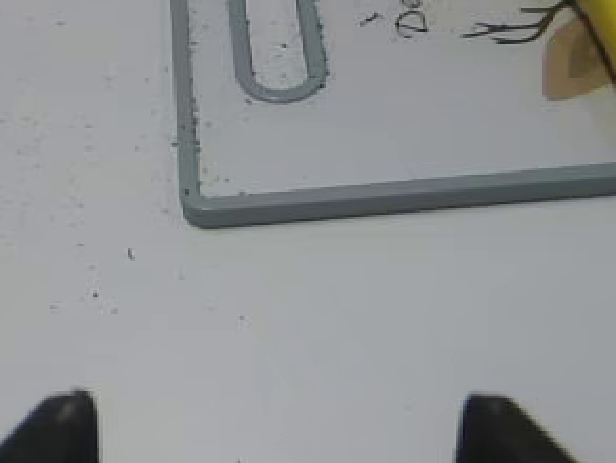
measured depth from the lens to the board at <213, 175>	41.1 cm.
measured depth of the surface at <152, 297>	38.1 cm.
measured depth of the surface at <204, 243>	39.6 cm.
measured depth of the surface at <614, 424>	34.9 cm.
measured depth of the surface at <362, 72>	44.3 cm.
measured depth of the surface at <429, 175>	40.8 cm.
